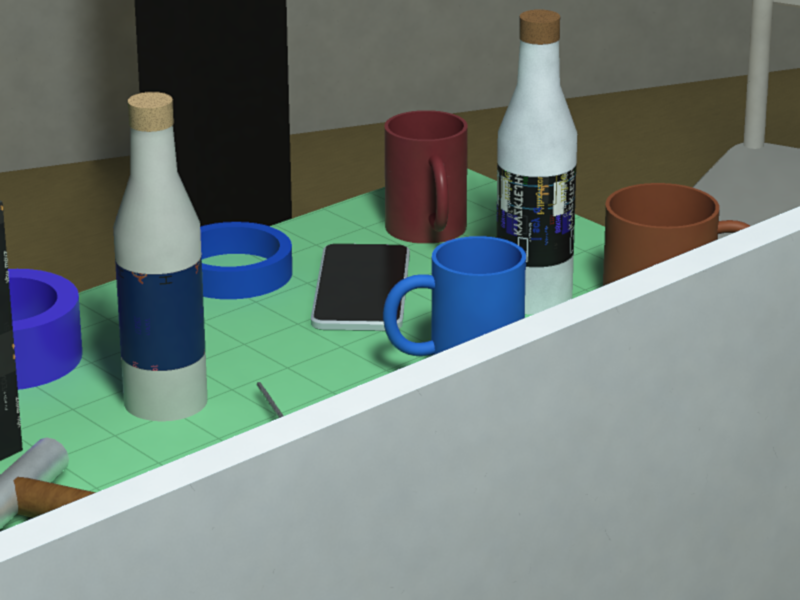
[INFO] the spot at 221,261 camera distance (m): 2.0
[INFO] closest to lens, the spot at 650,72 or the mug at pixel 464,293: mug at pixel 464,293
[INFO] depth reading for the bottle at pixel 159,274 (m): 1.7
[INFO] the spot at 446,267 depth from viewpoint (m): 1.8
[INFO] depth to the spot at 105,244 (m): 4.2
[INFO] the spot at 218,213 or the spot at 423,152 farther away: spot at 218,213
